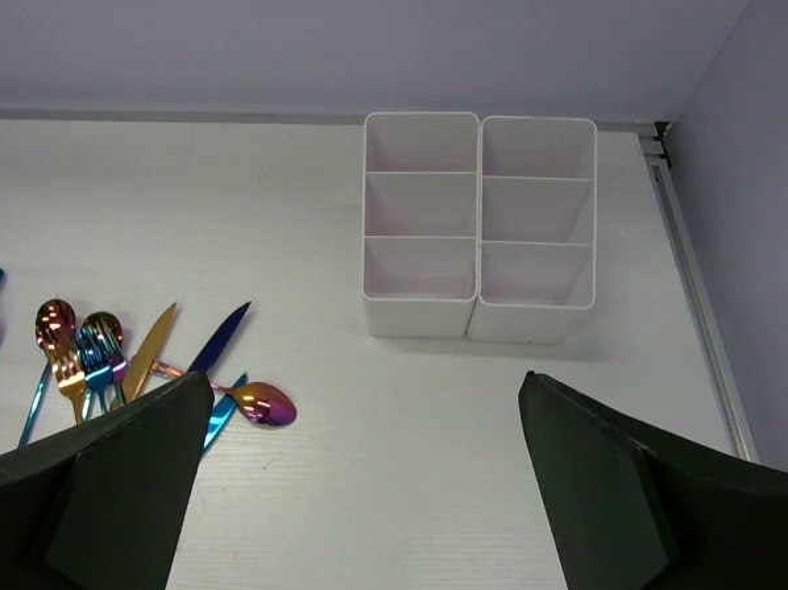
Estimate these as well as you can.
For the fingertips to be even with the knife @ (206, 358), the arm must advance 0.192 m.
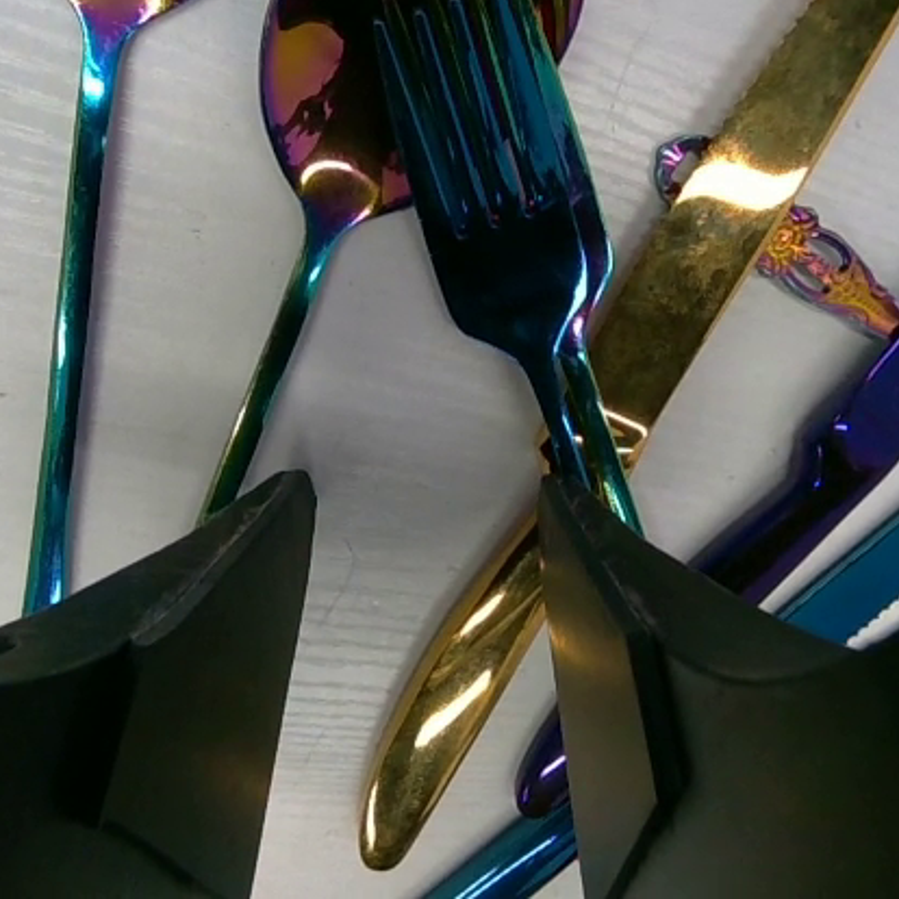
For the fingertips to be even with the gold knife @ (698, 257), the arm must advance 0.027 m.
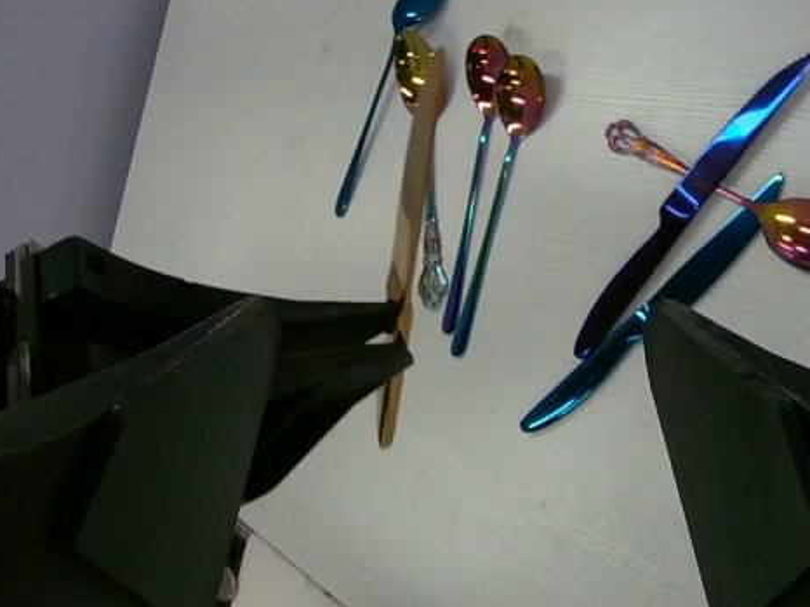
For the fingertips to be even with the blue spoon @ (421, 0), the arm must advance 0.388 m.
